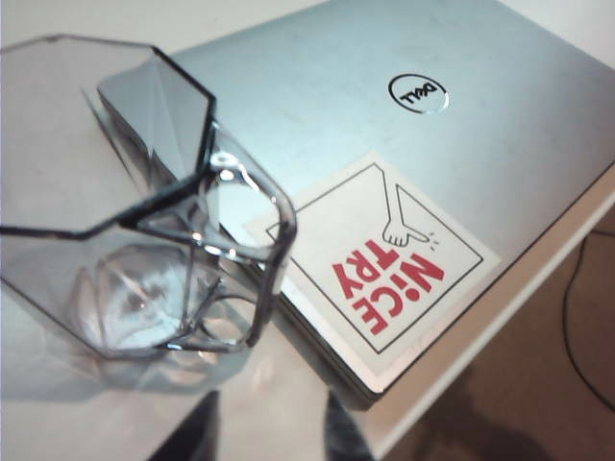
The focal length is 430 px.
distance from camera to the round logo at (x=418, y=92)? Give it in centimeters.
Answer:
~28.6 cm
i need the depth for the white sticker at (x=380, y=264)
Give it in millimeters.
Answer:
~205 mm
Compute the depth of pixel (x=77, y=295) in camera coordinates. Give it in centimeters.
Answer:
~19.5 cm
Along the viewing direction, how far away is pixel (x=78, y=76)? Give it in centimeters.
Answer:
~28.5 cm
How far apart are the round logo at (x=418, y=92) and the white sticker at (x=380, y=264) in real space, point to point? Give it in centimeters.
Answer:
~13.9 cm
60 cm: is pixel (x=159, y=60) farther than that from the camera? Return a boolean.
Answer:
False
